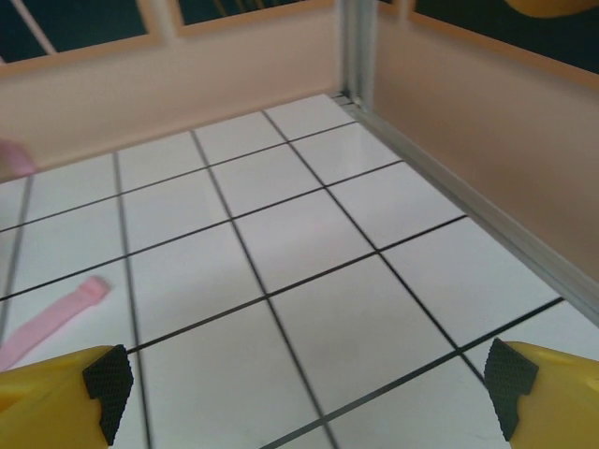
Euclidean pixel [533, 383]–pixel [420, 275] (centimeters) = 22.2
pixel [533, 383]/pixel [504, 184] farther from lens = pixel [504, 184]
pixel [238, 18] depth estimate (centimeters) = 46.7
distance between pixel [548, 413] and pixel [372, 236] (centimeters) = 25.6
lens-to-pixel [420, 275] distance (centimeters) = 29.1
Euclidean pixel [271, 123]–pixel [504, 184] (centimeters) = 28.2
